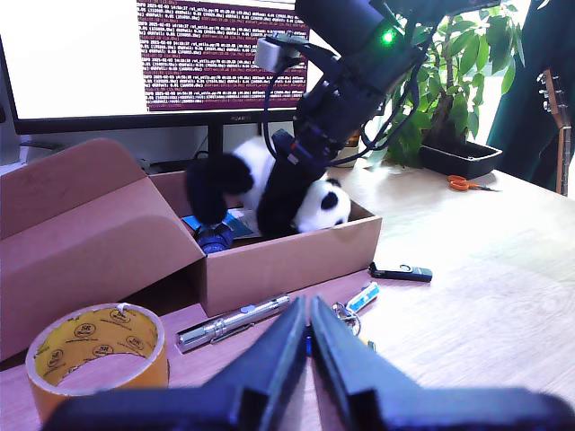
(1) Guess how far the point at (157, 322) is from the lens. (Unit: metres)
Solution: around 0.30 meters
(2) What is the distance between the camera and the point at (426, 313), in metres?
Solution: around 0.41 meters
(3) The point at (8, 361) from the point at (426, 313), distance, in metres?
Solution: around 0.37 meters
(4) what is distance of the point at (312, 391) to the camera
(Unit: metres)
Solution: around 0.32 meters
